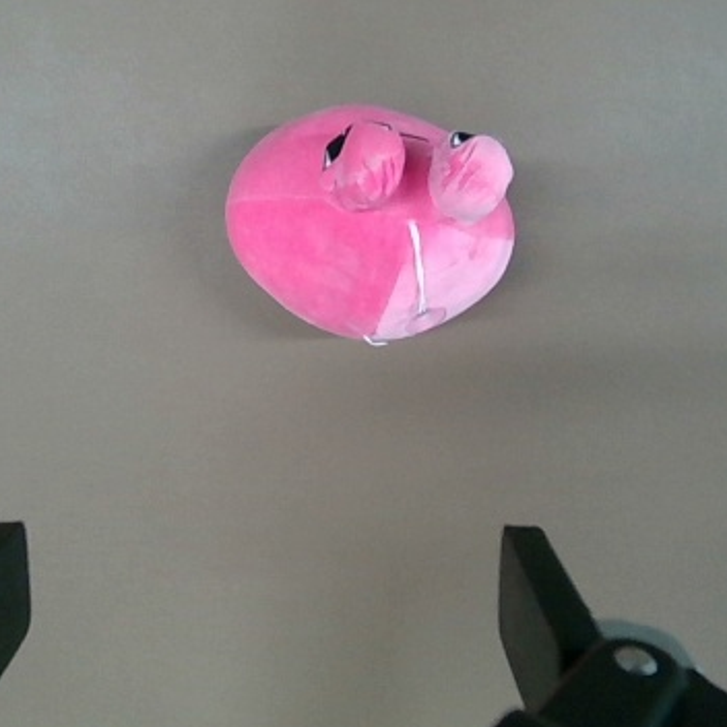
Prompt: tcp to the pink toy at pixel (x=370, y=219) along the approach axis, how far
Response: ~31.2cm.

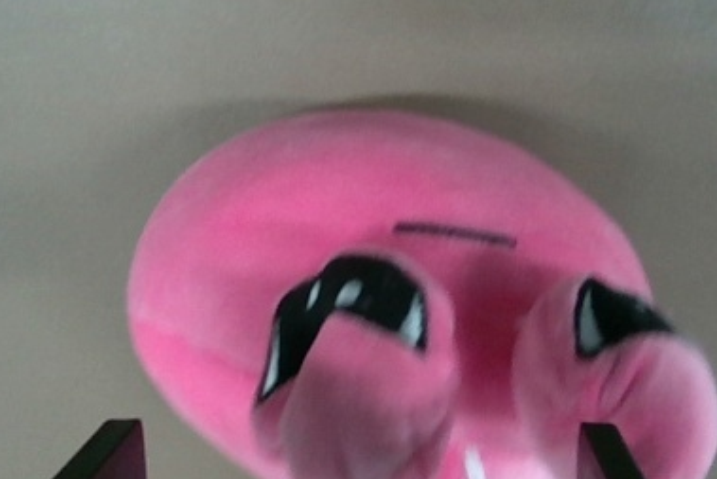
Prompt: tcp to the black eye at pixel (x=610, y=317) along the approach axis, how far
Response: ~2.7cm.

